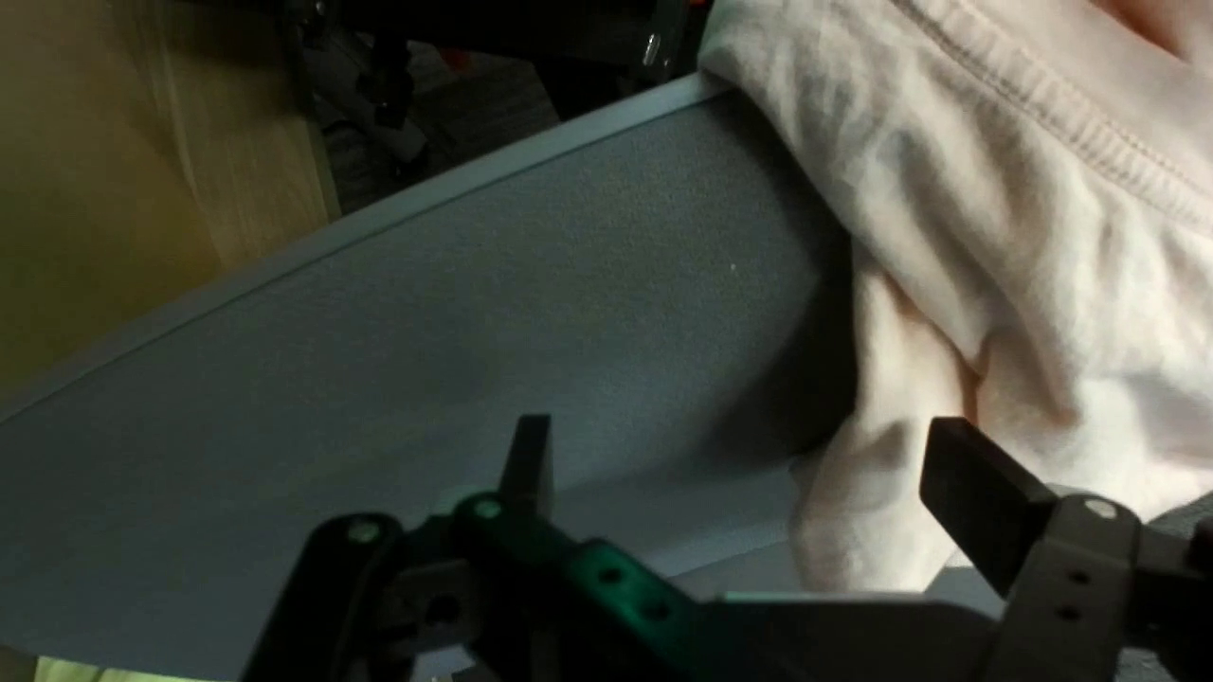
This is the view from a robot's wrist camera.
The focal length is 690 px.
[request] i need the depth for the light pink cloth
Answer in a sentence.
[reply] Relative to the camera, the light pink cloth sits at a depth of 14.1 centimetres.
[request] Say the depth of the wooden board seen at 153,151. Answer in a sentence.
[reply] The wooden board seen at 153,151 has a depth from the camera of 56.9 centimetres.
